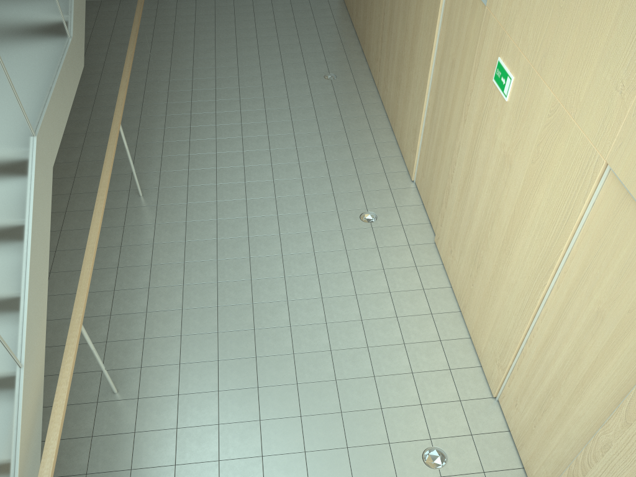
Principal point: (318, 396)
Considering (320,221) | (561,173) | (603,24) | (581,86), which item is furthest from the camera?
(320,221)

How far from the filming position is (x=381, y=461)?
3.93 meters

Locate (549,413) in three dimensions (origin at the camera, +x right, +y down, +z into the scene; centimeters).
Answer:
(151, 11, 345)

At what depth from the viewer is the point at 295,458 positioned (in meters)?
3.95

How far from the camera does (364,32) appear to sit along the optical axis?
7684mm

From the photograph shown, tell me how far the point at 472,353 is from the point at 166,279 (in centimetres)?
293

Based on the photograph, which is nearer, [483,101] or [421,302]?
[483,101]

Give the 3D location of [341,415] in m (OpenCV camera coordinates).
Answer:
(0.19, 0.15, 4.18)

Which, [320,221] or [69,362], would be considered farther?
[320,221]

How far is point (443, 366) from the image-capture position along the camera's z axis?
4.45 metres

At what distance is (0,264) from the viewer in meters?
2.89

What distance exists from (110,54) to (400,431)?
7.58 m

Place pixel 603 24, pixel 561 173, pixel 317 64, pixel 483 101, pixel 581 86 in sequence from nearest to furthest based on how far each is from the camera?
pixel 603 24
pixel 581 86
pixel 561 173
pixel 483 101
pixel 317 64

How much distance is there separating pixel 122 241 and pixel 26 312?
256 cm

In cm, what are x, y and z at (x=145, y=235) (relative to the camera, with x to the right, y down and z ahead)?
(-178, -166, 545)

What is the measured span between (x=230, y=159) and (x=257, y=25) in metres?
3.88

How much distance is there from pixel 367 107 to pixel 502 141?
393 cm

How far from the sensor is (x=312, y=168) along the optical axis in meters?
6.15

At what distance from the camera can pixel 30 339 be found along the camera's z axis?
3118mm

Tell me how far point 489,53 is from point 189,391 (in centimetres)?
335

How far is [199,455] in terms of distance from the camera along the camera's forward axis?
397cm

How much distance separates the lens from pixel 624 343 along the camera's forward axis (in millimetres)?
2632
